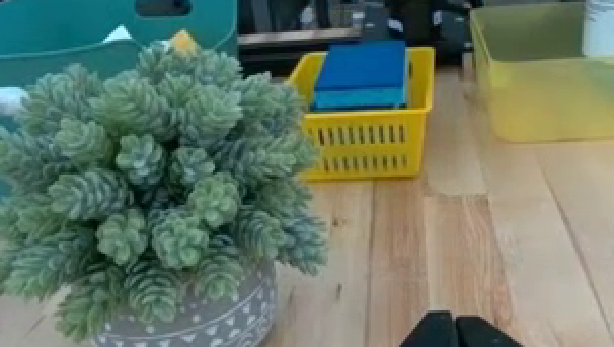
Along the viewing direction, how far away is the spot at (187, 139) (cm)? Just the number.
27.6
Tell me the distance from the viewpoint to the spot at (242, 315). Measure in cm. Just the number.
29.9
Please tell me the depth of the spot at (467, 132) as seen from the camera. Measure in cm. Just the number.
53.8
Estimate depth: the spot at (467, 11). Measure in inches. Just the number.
28.6
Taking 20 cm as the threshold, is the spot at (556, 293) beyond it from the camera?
Yep
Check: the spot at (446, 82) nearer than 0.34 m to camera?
Nope
